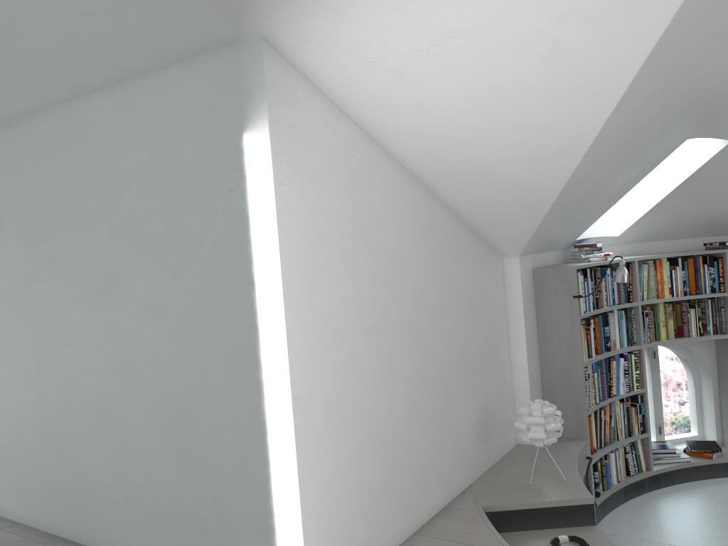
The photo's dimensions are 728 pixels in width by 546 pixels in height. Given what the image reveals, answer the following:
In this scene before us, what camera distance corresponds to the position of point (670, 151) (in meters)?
4.57

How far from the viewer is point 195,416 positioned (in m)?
3.16

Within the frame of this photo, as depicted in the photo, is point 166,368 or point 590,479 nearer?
point 166,368

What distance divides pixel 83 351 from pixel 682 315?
16.3 feet

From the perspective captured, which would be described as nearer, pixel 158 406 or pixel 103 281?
pixel 158 406

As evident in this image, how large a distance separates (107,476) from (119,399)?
49 cm

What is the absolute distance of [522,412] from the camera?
4.18 meters

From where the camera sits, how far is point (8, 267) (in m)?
4.09

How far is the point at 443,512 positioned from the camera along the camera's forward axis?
3819 millimetres

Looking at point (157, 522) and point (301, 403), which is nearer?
point (301, 403)

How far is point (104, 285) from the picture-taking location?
11.6ft

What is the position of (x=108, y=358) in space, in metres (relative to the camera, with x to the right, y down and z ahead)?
(-1.43, 0.59, 3.54)

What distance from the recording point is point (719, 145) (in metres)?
4.88

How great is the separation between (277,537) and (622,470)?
3.65m

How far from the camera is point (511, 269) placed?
492 cm

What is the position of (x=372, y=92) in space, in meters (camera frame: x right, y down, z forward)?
(0.04, -0.79, 3.07)

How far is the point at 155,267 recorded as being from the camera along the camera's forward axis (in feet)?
10.7

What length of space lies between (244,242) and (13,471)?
8.77 feet

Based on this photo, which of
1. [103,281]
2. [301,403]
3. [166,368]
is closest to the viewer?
[301,403]

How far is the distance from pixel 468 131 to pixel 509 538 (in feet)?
7.95

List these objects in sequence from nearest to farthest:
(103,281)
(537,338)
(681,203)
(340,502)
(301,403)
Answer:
(301,403), (340,502), (103,281), (537,338), (681,203)

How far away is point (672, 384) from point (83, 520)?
24690 millimetres

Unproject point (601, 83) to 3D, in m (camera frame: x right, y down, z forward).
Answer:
(1.03, -0.74, 2.74)
